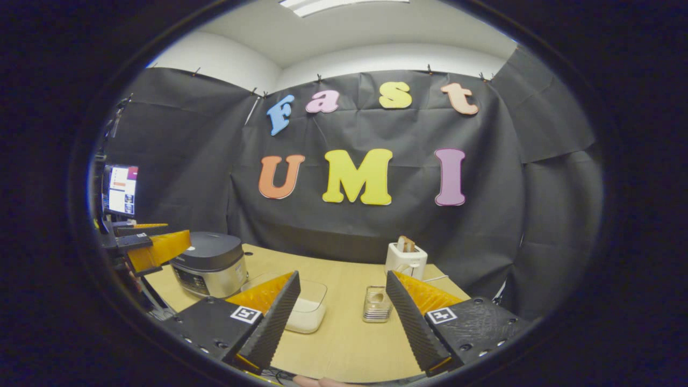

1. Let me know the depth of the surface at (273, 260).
85.6 cm
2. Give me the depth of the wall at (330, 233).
89.9 cm
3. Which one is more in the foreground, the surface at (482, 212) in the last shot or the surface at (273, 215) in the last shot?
the surface at (482, 212) in the last shot
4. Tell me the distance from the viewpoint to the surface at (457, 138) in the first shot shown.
67.9 cm
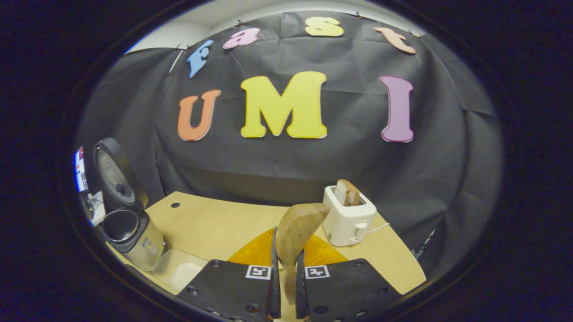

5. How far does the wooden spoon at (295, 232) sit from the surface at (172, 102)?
107.6 cm
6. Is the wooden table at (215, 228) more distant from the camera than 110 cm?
no
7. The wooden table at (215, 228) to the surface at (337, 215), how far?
44.1 cm
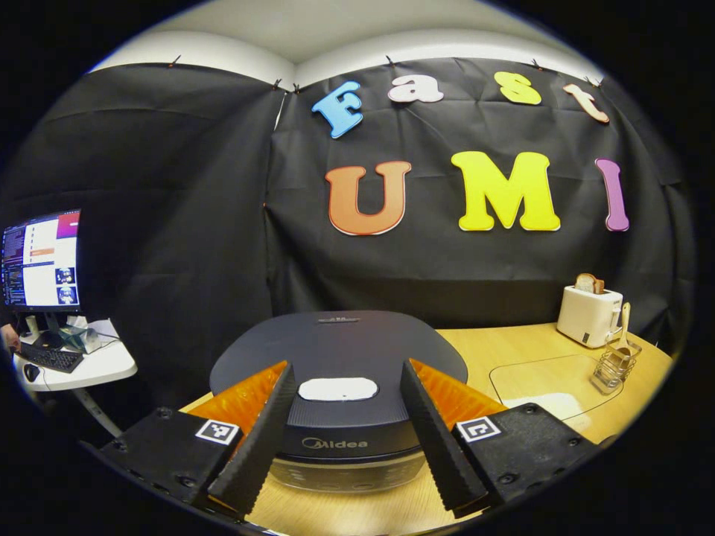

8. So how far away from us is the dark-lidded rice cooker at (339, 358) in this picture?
17.8 cm
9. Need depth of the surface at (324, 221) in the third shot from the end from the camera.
91.0 cm
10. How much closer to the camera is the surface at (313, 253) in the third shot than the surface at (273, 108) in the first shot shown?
26.0 cm
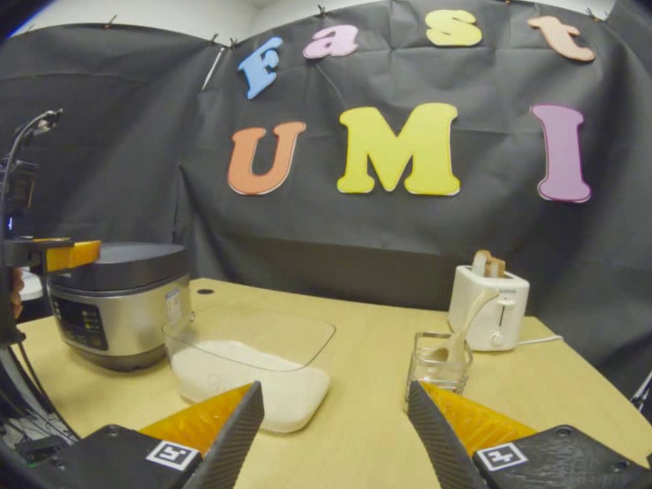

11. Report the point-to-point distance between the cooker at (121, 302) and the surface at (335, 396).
34.5 cm
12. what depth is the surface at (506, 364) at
43.0 cm
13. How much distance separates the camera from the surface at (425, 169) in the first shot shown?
74.8 cm
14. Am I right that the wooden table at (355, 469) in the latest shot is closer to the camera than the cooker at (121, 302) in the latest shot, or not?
yes
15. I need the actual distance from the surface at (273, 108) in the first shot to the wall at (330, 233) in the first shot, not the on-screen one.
114.6 cm
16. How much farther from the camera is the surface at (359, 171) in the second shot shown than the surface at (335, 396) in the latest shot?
16.3 cm
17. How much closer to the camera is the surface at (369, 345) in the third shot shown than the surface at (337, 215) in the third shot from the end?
18.2 cm
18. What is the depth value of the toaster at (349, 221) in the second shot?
34.7 cm
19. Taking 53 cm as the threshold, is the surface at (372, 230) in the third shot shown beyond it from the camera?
yes
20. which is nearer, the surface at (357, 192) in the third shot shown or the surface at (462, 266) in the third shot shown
the surface at (462, 266) in the third shot shown
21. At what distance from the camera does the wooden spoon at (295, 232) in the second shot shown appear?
8.9 cm
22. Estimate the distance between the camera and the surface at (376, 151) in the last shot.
83.1 cm
